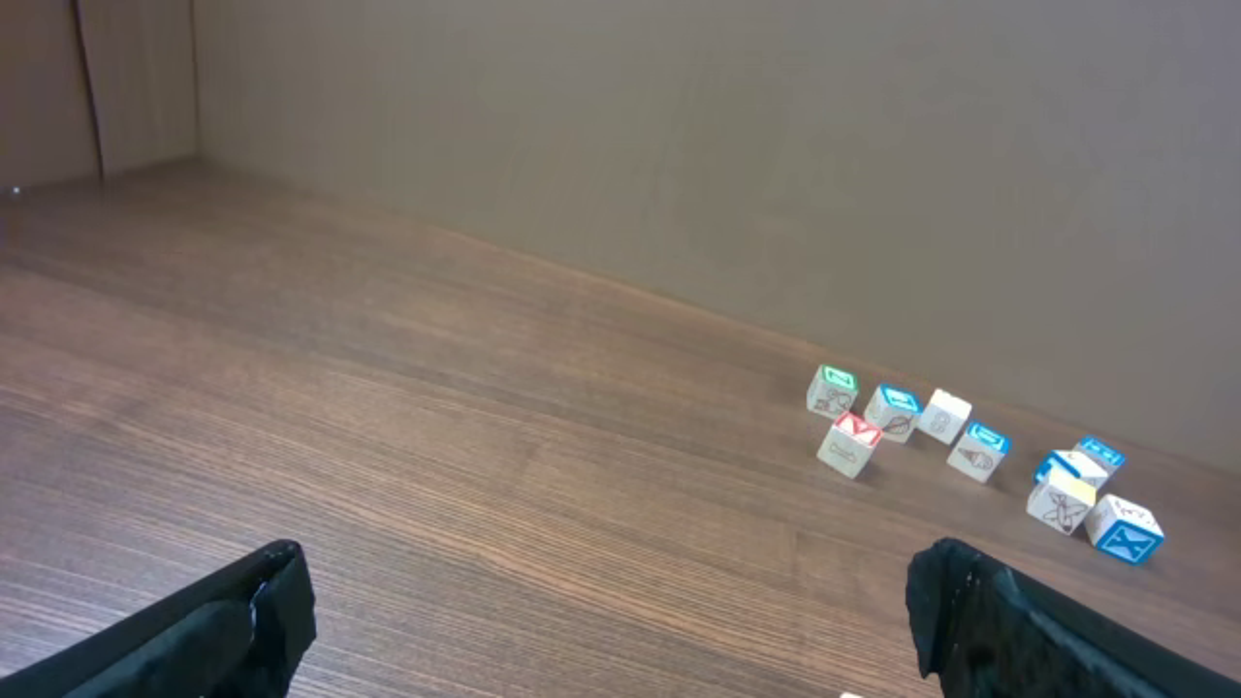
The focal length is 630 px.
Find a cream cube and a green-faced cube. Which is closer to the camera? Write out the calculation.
Cream cube: at (1057, 505), depth ≈ 44.3 cm
Green-faced cube: at (834, 386), depth ≈ 49.4 cm
Depths: 44.3 < 49.4
Answer: cream cube
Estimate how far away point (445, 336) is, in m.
0.464
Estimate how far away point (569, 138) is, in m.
0.582
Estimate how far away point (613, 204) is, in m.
0.602
